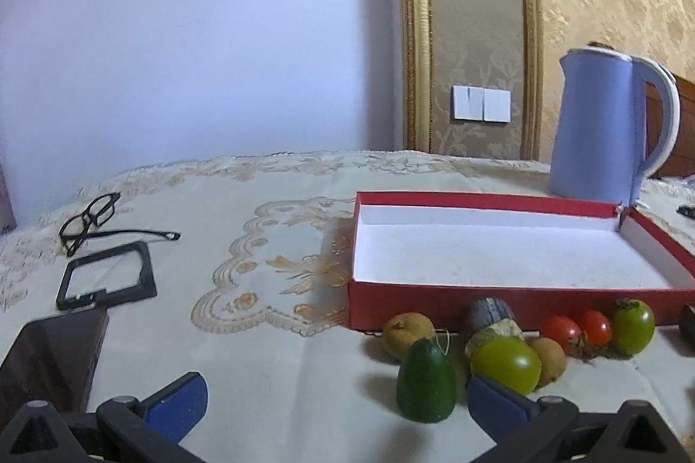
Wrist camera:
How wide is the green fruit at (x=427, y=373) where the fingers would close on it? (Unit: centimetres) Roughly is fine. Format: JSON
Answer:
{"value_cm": 3}
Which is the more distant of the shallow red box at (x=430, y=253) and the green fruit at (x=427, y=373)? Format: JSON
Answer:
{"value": "shallow red box"}
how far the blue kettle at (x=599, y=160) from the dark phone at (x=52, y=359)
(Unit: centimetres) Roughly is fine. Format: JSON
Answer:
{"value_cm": 63}
